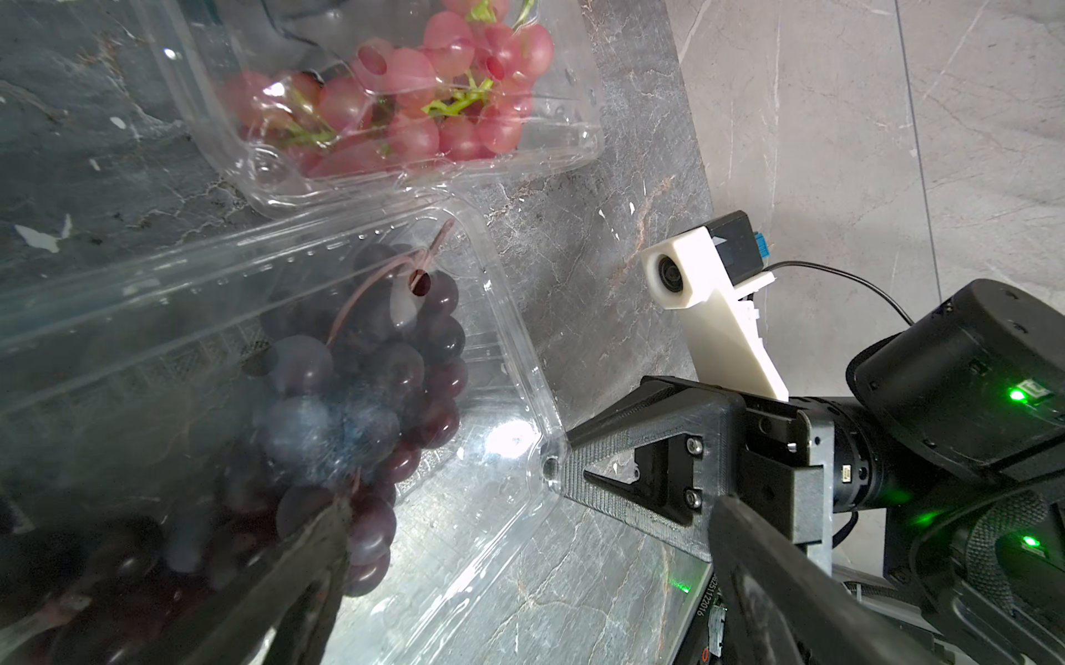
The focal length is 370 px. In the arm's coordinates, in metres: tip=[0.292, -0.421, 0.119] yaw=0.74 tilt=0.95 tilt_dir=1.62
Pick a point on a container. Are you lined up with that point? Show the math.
Container: pixel (146, 389)
Where the gripper would land if lowered vertically: (383, 474)
Offset right in the picture ≈ -0.080 m
Offset up in the picture ≈ 0.034 m
Picture right, in the arm's axes = (cos(yaw), sin(yaw)) = (cos(0.74), sin(0.74)) = (0.738, 0.674)
Picture up, in the arm's axes = (-sin(yaw), cos(yaw)) = (-0.674, 0.738)
Move = offset right × picture right + offset up × picture up = -0.080 × (0.738, 0.674) + 0.034 × (-0.674, 0.738) = (-0.082, -0.029) m
New position = tip + move = (0.292, -0.421) + (-0.082, -0.029) = (0.210, -0.450) m
Length of the move = √((-0.082)² + (-0.029)²) = 0.087 m
Lined up (within 0.02 m)? 0.087 ≥ 0.02, so no
